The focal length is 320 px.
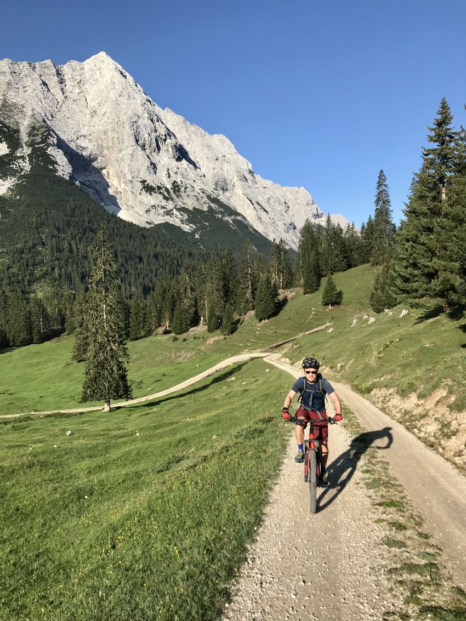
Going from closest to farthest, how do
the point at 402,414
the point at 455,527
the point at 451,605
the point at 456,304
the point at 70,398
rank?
the point at 451,605 → the point at 455,527 → the point at 402,414 → the point at 456,304 → the point at 70,398

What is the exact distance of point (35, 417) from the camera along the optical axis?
131ft

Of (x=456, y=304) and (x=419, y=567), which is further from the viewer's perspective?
(x=456, y=304)

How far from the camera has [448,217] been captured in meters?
30.5

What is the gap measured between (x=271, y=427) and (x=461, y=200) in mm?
22421

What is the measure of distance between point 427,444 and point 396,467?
3.94 m

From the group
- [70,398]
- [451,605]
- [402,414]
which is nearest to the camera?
[451,605]

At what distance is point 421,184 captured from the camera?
34.0m

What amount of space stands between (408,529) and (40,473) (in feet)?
58.5

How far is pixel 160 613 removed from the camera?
5547mm

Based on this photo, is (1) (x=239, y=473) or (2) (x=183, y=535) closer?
(2) (x=183, y=535)

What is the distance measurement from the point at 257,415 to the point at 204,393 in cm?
2268

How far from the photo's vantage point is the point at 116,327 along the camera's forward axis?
4231cm

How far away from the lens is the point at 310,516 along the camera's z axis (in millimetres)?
8609

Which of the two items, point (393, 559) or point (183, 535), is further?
point (183, 535)

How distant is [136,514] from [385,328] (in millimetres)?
39493

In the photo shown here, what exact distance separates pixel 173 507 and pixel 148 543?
61.5 inches

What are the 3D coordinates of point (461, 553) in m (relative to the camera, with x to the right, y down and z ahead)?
(4.97, 5.30, 6.87)

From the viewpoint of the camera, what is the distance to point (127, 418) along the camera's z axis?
35.8 meters

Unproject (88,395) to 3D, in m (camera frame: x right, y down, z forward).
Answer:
(-18.82, 11.07, 41.12)

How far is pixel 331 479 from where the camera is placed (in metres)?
10.7

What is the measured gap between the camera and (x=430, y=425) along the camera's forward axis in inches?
620

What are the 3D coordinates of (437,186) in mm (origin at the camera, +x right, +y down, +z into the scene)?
(21652, -13101, 33375)
